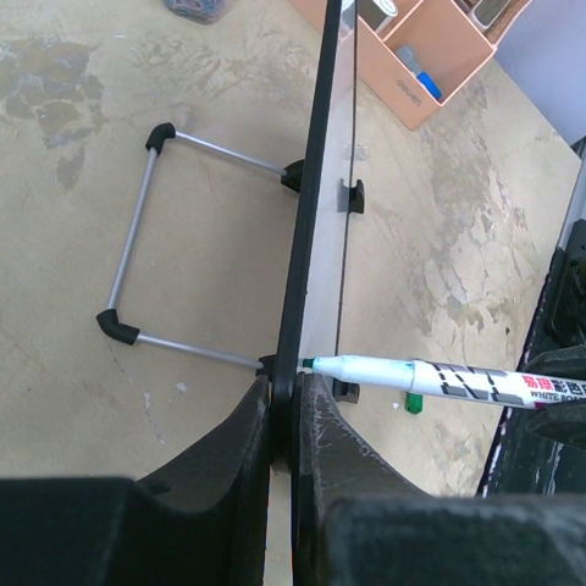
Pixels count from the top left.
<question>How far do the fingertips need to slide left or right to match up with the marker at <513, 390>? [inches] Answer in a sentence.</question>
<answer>The left/right gap between the gripper fingers and the marker at <513, 390> measures 2.5 inches right.</answer>
